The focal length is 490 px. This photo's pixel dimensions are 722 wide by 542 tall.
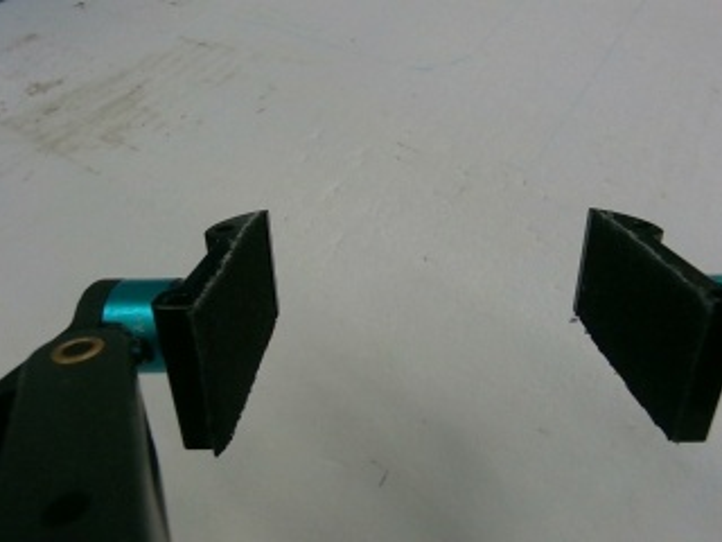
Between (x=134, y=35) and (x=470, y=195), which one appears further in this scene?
(x=134, y=35)

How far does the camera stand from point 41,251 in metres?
0.225

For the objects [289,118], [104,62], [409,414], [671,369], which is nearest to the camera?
[671,369]

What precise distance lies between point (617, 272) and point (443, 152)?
0.160 meters

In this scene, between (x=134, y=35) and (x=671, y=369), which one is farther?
(x=134, y=35)

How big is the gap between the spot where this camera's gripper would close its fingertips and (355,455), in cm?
7.0

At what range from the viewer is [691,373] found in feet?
0.244

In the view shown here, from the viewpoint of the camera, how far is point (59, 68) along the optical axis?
1.069 feet

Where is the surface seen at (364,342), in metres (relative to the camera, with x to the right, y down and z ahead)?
(0.002, 0.026, 0.181)

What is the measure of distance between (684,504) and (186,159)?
25.2 centimetres

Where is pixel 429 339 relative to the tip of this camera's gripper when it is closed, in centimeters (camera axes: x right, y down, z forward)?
(1.0, 1.9, 6.7)

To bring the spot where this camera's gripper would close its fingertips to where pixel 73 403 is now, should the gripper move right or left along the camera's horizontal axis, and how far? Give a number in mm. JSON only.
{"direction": "left", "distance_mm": 51}

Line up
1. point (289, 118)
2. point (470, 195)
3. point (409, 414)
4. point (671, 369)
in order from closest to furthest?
1. point (671, 369)
2. point (409, 414)
3. point (470, 195)
4. point (289, 118)

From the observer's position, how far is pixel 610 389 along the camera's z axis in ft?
0.525

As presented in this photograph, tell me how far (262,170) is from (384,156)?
0.199 ft

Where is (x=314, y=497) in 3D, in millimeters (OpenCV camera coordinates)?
(-14, 69, 149)

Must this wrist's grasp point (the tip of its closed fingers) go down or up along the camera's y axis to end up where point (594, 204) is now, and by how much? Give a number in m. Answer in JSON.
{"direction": "up", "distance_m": 0.036}

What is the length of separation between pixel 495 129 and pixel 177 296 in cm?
21.1

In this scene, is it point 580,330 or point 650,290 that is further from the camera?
point 580,330

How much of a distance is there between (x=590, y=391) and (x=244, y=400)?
0.121 metres

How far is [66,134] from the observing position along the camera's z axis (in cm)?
27.9

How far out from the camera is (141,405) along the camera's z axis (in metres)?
0.064

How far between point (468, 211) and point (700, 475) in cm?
12.8

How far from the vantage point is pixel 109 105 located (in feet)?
0.962

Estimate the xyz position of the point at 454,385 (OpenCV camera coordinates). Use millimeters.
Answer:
(32, 39, 167)

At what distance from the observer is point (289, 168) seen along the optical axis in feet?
0.802

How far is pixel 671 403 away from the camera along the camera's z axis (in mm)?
79
